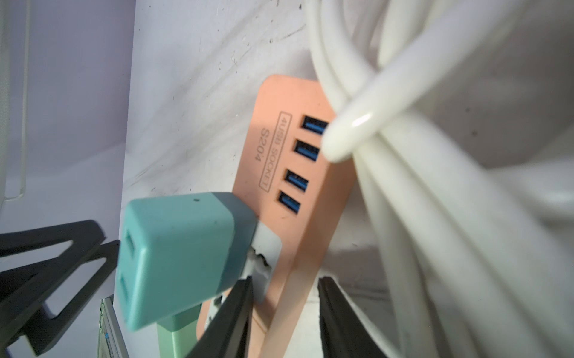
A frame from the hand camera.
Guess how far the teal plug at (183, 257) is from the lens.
7.0 cm.

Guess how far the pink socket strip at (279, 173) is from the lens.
8.8 cm.

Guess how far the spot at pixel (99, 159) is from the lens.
40.8 cm.

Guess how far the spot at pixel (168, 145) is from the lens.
24.2 cm.

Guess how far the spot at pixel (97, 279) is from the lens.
17.2 cm.

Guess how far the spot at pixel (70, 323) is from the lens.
16.0 cm.

